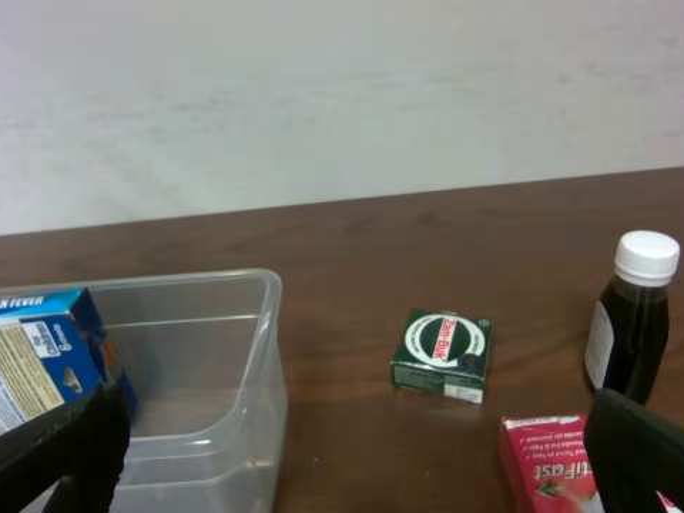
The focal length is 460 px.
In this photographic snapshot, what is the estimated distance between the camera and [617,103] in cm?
55.2

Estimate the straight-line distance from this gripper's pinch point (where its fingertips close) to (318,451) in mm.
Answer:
211

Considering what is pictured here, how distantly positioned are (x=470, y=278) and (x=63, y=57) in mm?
502

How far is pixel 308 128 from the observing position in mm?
564

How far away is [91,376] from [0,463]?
0.24 m

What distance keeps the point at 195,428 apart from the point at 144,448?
126 mm

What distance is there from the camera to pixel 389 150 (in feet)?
1.90

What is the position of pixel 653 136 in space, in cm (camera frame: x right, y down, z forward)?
(39.8, -15.4, 57.3)

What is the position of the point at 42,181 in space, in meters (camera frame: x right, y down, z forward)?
(-0.380, -0.095, 0.593)

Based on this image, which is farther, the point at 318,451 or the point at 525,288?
the point at 525,288

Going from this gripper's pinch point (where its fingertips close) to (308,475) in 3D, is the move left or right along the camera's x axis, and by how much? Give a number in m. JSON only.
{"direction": "left", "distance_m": 0.022}

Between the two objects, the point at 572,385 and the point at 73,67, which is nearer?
the point at 572,385

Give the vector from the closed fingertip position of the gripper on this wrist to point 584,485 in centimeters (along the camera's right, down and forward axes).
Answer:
(11.2, 7.4, 11.9)

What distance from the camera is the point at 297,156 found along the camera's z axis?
581 mm

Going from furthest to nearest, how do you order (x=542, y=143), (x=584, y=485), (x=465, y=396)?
(x=542, y=143), (x=465, y=396), (x=584, y=485)

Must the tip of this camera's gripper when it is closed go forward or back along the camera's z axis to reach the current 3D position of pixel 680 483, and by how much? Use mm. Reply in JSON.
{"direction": "back", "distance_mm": 27}

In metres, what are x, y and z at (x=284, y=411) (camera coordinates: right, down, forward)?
(-0.038, 0.101, 0.304)

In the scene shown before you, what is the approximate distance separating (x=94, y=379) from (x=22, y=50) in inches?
17.00

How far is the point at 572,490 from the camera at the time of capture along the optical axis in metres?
0.21

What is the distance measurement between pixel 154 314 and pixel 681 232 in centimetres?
49.6

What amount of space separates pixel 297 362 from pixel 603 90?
48.7 cm

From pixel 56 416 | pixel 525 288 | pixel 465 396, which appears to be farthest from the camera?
pixel 525 288

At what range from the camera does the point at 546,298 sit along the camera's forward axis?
1.276ft

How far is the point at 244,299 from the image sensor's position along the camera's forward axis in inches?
11.63

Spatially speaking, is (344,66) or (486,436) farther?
(344,66)

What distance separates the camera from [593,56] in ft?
1.72

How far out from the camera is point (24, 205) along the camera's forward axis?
2.003 feet
